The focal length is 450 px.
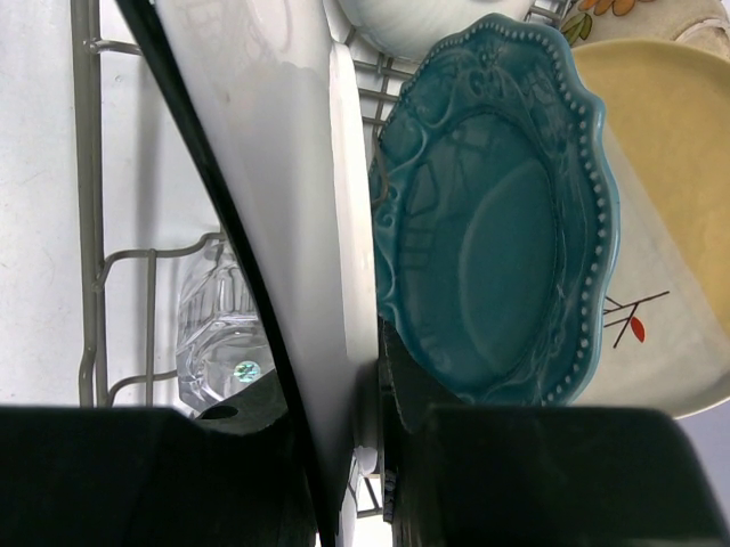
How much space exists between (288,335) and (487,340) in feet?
0.500

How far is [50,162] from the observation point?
24.1 centimetres

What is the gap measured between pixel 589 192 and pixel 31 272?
0.298m

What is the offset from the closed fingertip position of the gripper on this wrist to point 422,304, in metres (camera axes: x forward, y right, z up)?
(0.111, 0.033, -0.001)

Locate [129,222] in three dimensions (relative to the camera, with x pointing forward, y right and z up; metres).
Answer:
(0.268, -0.147, 0.029)

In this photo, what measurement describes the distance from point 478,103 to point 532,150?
0.049 meters

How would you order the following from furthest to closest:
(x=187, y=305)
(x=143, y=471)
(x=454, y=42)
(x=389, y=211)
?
(x=389, y=211) > (x=187, y=305) > (x=454, y=42) > (x=143, y=471)

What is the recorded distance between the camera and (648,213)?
0.227 meters

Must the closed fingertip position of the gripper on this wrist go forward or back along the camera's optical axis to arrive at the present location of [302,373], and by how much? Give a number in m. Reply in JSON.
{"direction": "back", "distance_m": 0.077}

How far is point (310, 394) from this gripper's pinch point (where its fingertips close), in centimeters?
6.6

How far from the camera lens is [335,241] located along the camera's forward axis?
0.295 feet

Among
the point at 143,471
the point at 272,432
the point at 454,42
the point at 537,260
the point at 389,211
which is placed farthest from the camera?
the point at 389,211

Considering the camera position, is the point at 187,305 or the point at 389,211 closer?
the point at 187,305

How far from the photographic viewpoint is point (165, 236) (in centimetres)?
27.8

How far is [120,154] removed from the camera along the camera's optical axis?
250mm

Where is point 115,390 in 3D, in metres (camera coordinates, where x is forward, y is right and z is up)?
(0.313, -0.182, -0.084)

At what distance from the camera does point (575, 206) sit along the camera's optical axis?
0.146 metres

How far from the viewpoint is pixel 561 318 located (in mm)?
148

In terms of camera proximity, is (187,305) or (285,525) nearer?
(285,525)

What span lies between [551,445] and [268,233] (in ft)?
0.138

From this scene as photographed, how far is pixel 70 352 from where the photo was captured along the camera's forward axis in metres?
0.291

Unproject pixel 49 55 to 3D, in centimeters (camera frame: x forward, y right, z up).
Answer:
(22.2, -16.2, 10.8)

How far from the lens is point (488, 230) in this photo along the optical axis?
0.680 ft

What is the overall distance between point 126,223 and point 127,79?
8.2 centimetres

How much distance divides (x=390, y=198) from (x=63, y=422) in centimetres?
26.2

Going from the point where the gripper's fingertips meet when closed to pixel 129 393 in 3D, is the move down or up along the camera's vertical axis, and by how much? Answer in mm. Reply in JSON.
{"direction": "down", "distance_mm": 69}

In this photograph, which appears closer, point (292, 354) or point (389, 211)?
point (292, 354)
